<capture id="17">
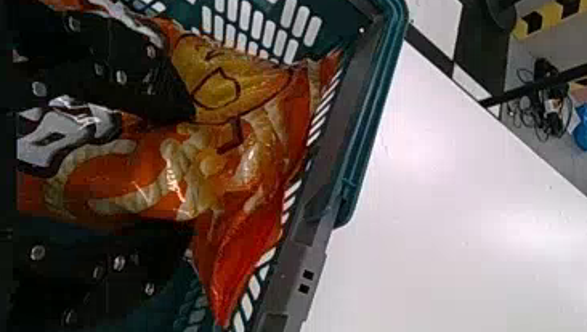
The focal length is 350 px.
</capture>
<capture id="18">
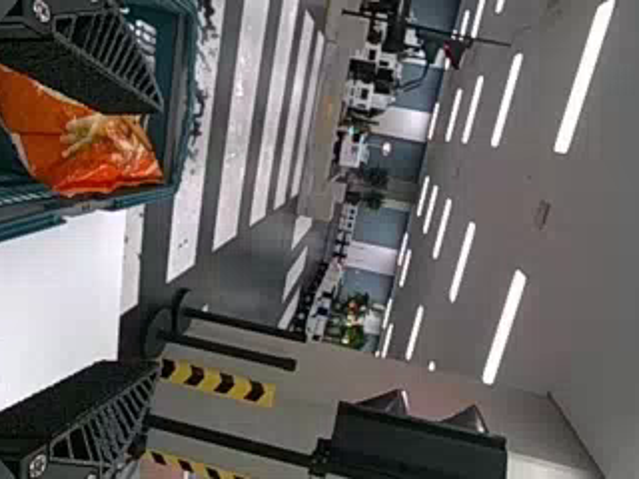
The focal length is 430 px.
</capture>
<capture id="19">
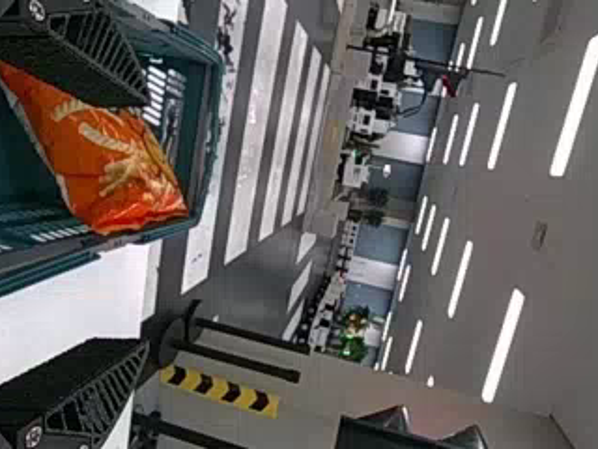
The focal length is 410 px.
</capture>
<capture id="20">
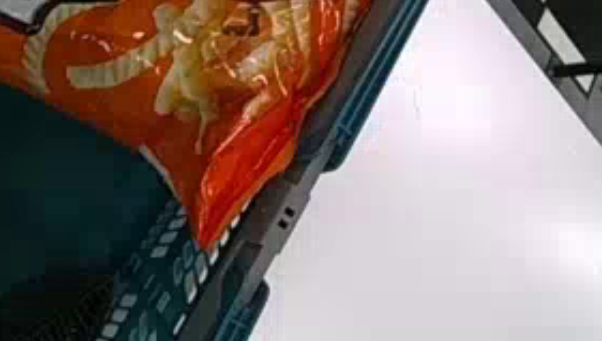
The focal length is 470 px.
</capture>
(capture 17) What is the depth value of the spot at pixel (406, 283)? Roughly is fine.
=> 36 centimetres
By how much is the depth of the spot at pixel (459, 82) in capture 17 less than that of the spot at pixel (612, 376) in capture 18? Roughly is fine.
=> 72 centimetres
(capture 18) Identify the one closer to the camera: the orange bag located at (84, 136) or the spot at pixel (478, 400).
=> the orange bag located at (84, 136)
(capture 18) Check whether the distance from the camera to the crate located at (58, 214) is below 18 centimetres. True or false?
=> false
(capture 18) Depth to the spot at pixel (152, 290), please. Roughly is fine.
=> 253 centimetres
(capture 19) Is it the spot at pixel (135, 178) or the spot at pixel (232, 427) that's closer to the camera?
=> the spot at pixel (135, 178)
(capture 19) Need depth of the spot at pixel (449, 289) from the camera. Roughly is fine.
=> 696 centimetres
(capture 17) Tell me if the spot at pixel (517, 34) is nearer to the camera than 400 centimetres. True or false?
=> true
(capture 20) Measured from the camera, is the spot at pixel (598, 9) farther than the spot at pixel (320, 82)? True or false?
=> true
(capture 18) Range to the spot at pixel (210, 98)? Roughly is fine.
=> 273 centimetres
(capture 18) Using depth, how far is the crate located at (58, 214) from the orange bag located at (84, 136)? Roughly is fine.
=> 7 centimetres
